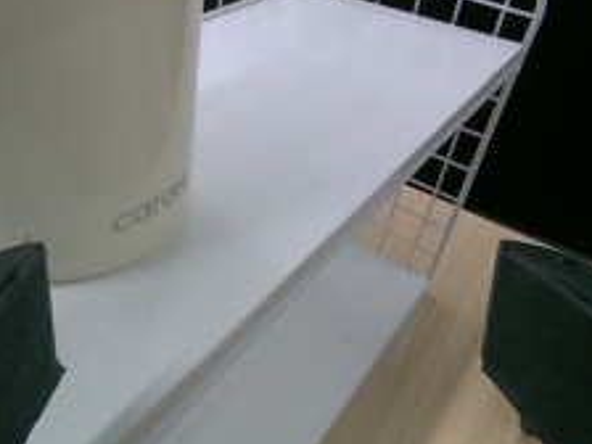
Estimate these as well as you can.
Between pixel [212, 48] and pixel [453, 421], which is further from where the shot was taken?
Pixel [453, 421]
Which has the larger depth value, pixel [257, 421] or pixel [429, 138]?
Pixel [257, 421]
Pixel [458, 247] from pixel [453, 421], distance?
18.5 cm
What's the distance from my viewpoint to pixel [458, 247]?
53.2 cm
